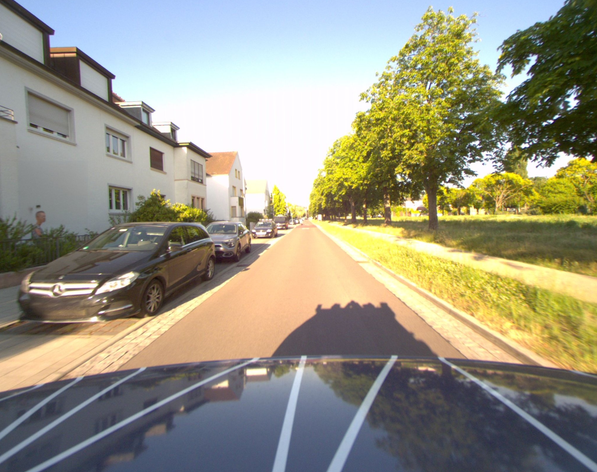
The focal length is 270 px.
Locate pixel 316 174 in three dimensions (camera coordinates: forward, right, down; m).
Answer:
(46.88, 3.05, -10.94)

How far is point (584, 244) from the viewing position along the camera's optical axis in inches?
331

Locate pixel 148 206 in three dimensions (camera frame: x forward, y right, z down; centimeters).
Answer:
(1414, -792, -157)

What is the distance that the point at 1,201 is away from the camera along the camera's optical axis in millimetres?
8157

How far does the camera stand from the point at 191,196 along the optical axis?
2127cm

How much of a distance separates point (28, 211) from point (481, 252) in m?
16.4

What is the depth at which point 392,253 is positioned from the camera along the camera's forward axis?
400 inches

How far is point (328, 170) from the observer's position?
4375 cm

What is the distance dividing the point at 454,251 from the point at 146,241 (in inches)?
403

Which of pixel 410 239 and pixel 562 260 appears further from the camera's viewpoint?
pixel 410 239

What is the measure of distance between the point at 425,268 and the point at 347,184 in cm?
2401

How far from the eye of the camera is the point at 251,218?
37.7 meters

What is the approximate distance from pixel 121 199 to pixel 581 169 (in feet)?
200

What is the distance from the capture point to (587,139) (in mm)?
8050

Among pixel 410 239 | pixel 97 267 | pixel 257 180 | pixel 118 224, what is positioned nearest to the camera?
pixel 97 267

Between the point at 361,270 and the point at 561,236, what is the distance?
32.3ft

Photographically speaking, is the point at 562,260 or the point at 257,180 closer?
the point at 562,260

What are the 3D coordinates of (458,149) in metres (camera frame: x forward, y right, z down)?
(13.31, 8.16, -4.42)

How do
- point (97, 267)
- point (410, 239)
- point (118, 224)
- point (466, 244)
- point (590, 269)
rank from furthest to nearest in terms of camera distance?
point (410, 239) → point (118, 224) → point (466, 244) → point (590, 269) → point (97, 267)

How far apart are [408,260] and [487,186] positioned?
194 ft

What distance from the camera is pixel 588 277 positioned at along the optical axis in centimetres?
579

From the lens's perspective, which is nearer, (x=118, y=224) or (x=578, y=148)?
(x=578, y=148)

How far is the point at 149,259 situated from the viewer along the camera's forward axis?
484 cm
